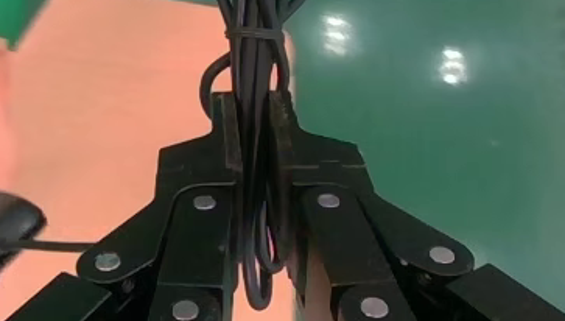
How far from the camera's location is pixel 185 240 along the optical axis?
0.106m

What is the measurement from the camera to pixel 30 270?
399 mm

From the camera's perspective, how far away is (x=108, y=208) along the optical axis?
0.426 meters

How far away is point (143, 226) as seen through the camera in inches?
4.33

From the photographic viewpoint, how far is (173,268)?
0.326 feet

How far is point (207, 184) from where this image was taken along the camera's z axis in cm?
12.1

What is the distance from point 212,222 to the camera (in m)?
0.111
